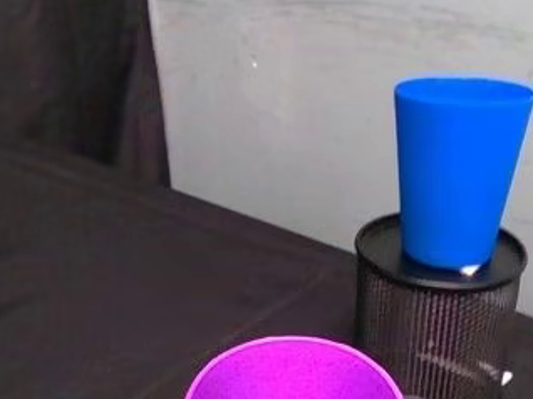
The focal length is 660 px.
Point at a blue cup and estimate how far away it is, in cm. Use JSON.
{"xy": [463, 126], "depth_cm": 28.2}
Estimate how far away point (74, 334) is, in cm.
44.1
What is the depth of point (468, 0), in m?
0.689
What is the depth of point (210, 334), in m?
0.439
